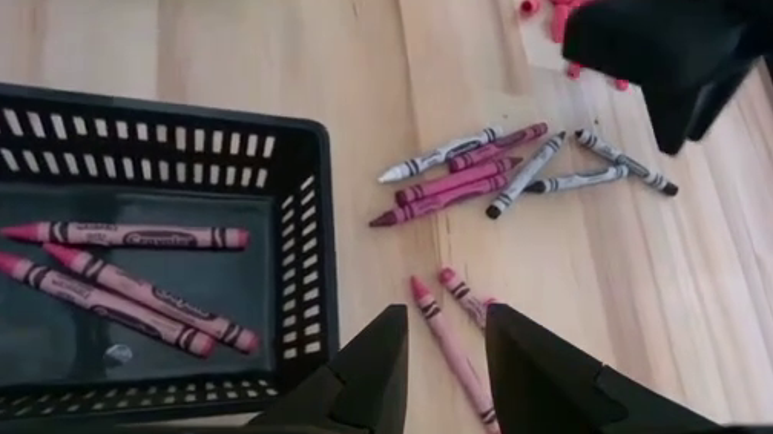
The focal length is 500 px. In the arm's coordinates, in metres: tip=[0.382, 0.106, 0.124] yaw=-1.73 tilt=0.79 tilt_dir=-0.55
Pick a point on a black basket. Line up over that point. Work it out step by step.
Black basket: pixel (37, 155)
Where the gripper would land: (321, 371)
Offset right in the picture ≈ -0.122 m
Offset up in the picture ≈ 0.075 m
Picture right, in the arm's axes = (cos(yaw), sin(yaw)) = (cos(-1.73), sin(-1.73)) = (-0.159, -0.987)
Picture up, in the arm's axes = (-sin(yaw), cos(yaw)) = (0.987, -0.159)
Move = offset right × picture right + offset up × picture up = -0.122 × (-0.159, -0.987) + 0.075 × (0.987, -0.159) = (0.093, 0.108) m
Goal = tip + move = (0.382, 0.106) + (0.093, 0.108) = (0.475, 0.214) m
Length of the move = √(0.093² + 0.108²) = 0.143 m
Lined up to begin with (within 0.02 m)? 0.143 ≥ 0.02, so no
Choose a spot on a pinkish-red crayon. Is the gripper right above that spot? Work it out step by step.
Pinkish-red crayon: pixel (45, 232)
Where the gripper would land: (321, 371)
Offset right in the picture ≈ -0.117 m
Offset up in the picture ≈ 0.047 m
Picture right, in the arm's axes = (cos(yaw), sin(yaw)) = (cos(-1.73), sin(-1.73)) = (-0.159, -0.987)
Picture up, in the arm's axes = (-sin(yaw), cos(yaw)) = (0.987, -0.159)
Move = offset right × picture right + offset up × picture up = -0.117 × (-0.159, -0.987) + 0.047 × (0.987, -0.159) = (0.065, 0.108) m
Goal = tip + move = (0.382, 0.106) + (0.065, 0.108) = (0.447, 0.214) m
Length of the move = √(0.065² + 0.108²) = 0.126 m
Lined up (within 0.02 m)? 0.126 ≥ 0.02, so no
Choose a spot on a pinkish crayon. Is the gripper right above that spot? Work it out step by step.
Pinkish crayon: pixel (120, 310)
Where the gripper would land: (321, 371)
Offset right in the picture ≈ -0.085 m
Offset up in the picture ≈ 0.019 m
Picture right, in the arm's axes = (cos(yaw), sin(yaw)) = (cos(-1.73), sin(-1.73)) = (-0.159, -0.987)
Picture up, in the arm's axes = (-sin(yaw), cos(yaw)) = (0.987, -0.159)
Move = offset right × picture right + offset up × picture up = -0.085 × (-0.159, -0.987) + 0.019 × (0.987, -0.159) = (0.032, 0.081) m
Goal = tip + move = (0.382, 0.106) + (0.032, 0.081) = (0.414, 0.187) m
Length of the move = √(0.032² + 0.081²) = 0.087 m
Lined up (within 0.02 m)? 0.087 ≥ 0.02, so no
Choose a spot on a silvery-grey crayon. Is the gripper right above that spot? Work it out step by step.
Silvery-grey crayon: pixel (511, 192)
Where the gripper would land: (321, 371)
Offset right in the picture ≈ 0.106 m
Offset up in the picture ≈ 0.106 m
Picture right, in the arm's axes = (cos(yaw), sin(yaw)) = (cos(-1.73), sin(-1.73)) = (-0.159, -0.987)
Picture up, in the arm's axes = (-sin(yaw), cos(yaw)) = (0.987, -0.159)
Move = offset right × picture right + offset up × picture up = 0.106 × (-0.159, -0.987) + 0.106 × (0.987, -0.159) = (0.088, -0.121) m
Goal = tip + move = (0.382, 0.106) + (0.088, -0.121) = (0.470, -0.015) m
Length of the move = √(0.088² + (-0.121)²) = 0.150 m
Lined up (within 0.02 m)? 0.150 ≥ 0.02, so no
